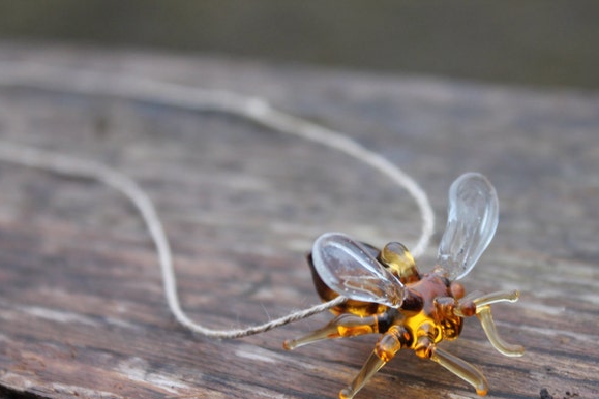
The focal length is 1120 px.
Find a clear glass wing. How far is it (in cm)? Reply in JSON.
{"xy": [468, 224], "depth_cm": 14.7}
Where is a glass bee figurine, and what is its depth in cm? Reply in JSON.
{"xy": [410, 290], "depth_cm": 14.1}
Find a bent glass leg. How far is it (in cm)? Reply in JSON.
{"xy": [496, 336], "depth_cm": 13.8}
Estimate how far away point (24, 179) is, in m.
0.20
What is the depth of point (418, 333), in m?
0.14
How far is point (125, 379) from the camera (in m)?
0.14
